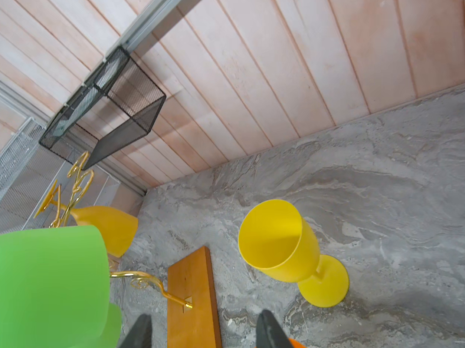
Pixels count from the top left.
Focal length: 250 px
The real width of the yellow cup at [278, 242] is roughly 0.067 m.
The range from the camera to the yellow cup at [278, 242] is 0.349 m.
